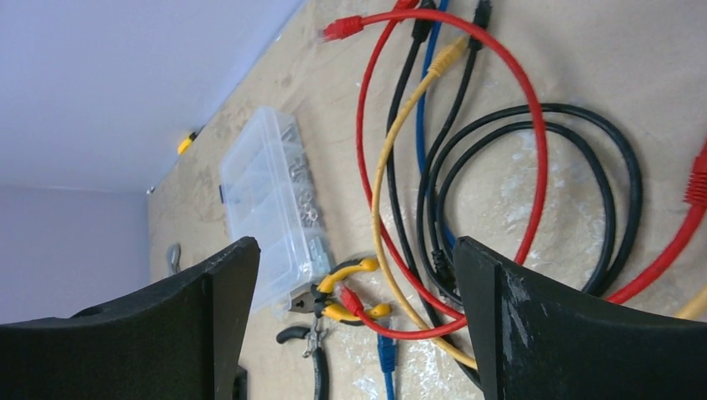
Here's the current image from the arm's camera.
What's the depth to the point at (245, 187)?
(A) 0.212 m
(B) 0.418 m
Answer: B
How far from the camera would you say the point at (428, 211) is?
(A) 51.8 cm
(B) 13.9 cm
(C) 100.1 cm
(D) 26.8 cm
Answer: D
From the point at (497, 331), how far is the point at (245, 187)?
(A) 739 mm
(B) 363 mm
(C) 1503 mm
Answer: B
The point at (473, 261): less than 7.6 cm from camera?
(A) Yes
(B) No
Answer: B
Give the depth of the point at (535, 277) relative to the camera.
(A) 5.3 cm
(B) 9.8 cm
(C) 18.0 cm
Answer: B
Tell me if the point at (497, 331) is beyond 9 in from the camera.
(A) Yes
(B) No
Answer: B
